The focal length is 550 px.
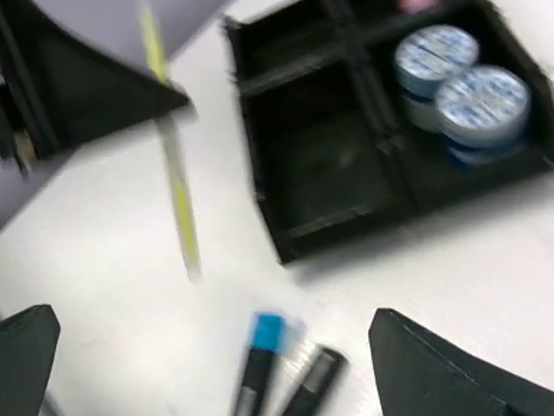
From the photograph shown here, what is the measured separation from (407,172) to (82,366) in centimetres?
36.0

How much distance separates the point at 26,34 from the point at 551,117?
1.200ft

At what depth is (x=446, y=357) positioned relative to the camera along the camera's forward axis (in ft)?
0.343

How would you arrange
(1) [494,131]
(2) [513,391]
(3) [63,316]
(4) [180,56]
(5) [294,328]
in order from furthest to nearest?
(4) [180,56], (3) [63,316], (5) [294,328], (1) [494,131], (2) [513,391]

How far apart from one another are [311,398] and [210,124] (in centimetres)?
36.7

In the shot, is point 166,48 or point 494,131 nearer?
point 494,131

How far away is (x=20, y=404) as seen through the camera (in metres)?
0.119

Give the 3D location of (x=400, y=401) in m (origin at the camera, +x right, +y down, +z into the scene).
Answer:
(0.027, 0.043, 0.122)

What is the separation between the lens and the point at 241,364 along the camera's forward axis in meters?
0.471

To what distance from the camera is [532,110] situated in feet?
1.462

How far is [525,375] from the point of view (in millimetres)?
391

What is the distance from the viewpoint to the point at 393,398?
128 millimetres

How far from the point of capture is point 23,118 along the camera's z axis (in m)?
0.248

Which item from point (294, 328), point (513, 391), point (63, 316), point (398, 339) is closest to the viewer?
point (513, 391)

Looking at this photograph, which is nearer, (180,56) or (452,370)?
(452,370)

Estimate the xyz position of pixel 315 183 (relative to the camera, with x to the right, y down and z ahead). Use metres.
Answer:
(0.037, -0.023, 0.555)

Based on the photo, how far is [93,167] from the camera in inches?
27.81

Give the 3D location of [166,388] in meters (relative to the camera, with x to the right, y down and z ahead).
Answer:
(-0.100, 0.164, 0.483)

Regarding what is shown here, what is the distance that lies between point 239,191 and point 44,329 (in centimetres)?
45.5

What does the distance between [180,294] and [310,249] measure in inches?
5.81

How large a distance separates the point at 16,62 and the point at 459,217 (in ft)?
1.207

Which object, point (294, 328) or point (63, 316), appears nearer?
point (294, 328)

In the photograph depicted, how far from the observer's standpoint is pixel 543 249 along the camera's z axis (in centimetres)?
43.9
